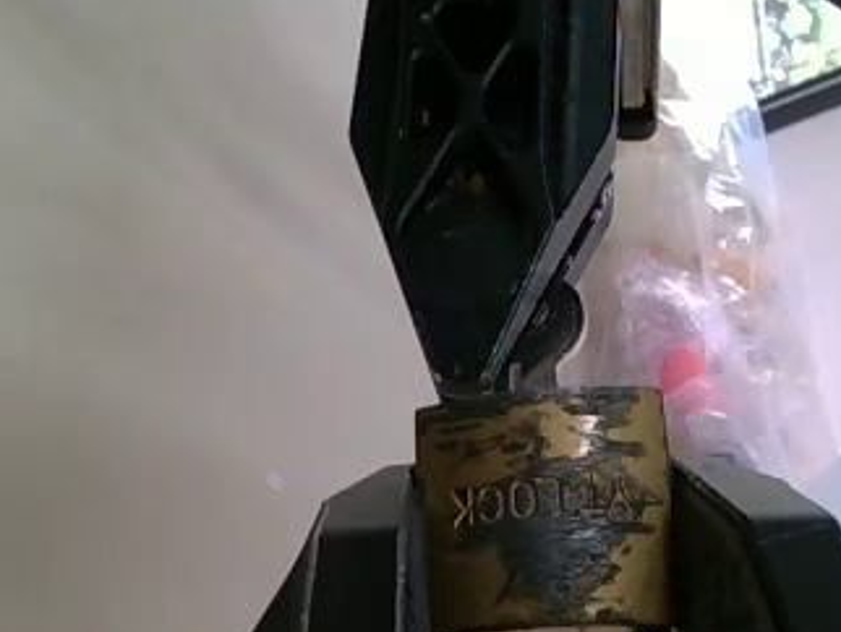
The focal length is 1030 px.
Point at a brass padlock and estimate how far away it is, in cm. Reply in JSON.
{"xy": [544, 513], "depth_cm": 9.0}
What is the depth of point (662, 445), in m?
0.093
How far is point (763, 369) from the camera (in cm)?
52.2
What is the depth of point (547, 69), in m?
0.100
